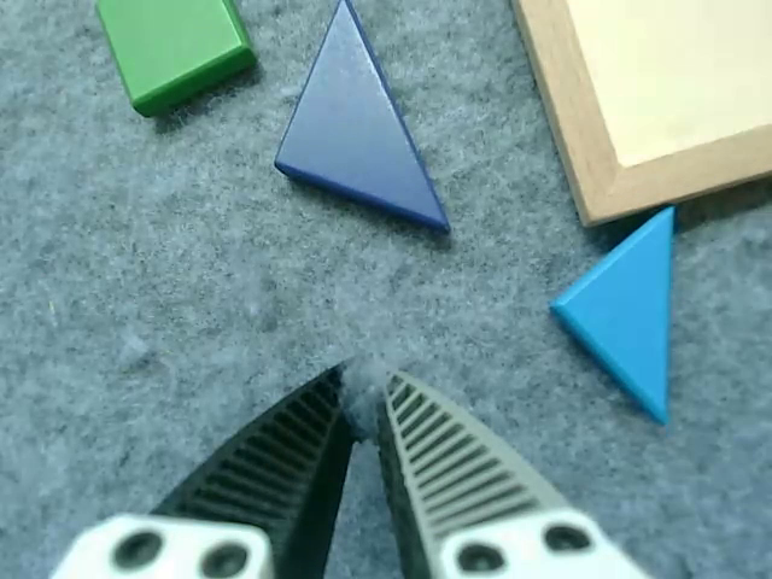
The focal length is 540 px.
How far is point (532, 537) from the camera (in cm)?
7.2
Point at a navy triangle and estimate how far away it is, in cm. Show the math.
Position in the image: (357, 134)
Edge pixels: (278, 168), (399, 114)
Apparent size = sqrt((399 - 278)^2 + (168 - 114)^2) = 133 px
True size: about 3.2 cm
Distance from the camera = focal length * true size / apparent size = 540 * 3.2 / 133 = 13.0 cm
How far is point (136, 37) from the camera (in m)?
0.14
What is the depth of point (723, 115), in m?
0.12
